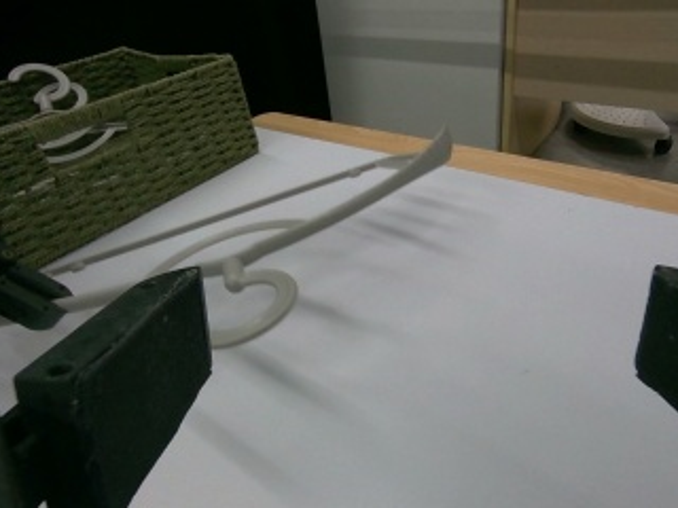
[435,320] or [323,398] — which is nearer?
[323,398]

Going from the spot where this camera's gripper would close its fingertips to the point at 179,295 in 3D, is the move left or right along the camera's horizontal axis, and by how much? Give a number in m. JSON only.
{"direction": "left", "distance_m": 0.047}

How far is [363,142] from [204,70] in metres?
0.200

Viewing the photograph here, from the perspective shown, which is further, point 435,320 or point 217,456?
point 435,320

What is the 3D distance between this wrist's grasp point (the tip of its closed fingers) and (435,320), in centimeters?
21.4

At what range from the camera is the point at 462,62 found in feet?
4.807

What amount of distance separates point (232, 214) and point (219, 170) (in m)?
0.113

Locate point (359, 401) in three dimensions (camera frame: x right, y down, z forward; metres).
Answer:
(0.013, 0.088, 0.275)

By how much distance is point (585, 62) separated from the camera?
1.247m

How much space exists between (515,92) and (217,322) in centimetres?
137.5

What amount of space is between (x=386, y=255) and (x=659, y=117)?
192.3cm

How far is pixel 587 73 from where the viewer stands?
1259mm

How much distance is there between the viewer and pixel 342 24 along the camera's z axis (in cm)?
167.5

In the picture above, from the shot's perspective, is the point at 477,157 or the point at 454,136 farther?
the point at 454,136

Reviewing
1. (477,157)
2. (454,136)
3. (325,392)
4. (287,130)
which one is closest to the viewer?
(325,392)

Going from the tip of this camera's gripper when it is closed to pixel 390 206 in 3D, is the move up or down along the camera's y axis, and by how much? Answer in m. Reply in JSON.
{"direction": "up", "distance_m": 0.053}

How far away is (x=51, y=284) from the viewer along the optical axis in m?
0.317

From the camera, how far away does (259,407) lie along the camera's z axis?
0.936ft

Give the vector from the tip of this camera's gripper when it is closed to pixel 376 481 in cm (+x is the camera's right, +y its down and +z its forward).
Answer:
(0.0, 11.0, 12.3)

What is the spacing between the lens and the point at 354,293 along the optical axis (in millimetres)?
353

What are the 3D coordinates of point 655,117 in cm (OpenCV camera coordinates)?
(120.0, -51.9, 163.2)

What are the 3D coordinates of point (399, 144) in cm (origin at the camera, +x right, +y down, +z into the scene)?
(7.6, -13.5, 56.5)

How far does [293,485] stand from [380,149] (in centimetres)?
41.3

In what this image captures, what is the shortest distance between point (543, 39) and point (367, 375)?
135.5cm

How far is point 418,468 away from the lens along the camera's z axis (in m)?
0.234

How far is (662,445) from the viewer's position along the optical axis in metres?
0.218

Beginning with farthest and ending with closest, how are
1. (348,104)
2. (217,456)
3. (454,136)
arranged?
1. (348,104)
2. (454,136)
3. (217,456)
